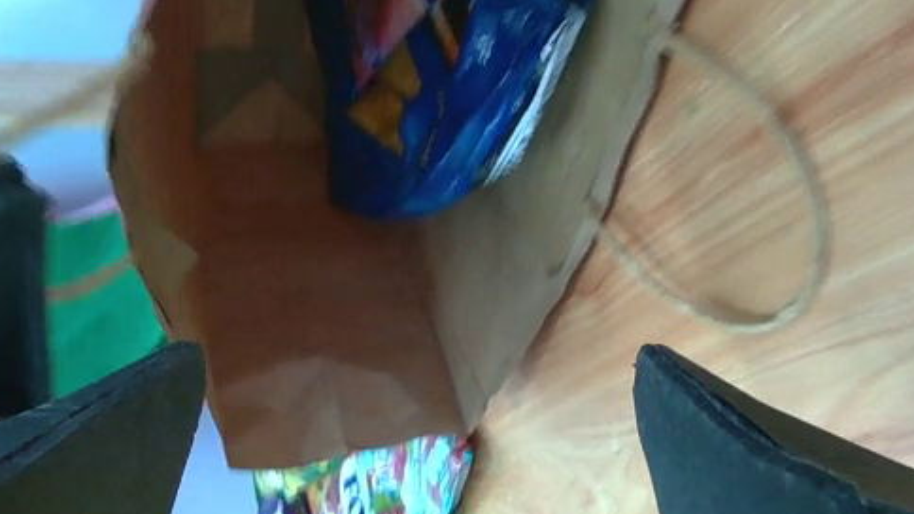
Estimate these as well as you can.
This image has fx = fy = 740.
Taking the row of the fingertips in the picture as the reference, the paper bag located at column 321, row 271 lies above it.
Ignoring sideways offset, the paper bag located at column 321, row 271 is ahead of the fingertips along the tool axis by 18.7 cm.
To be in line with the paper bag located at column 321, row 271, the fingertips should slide 6.5 cm left.
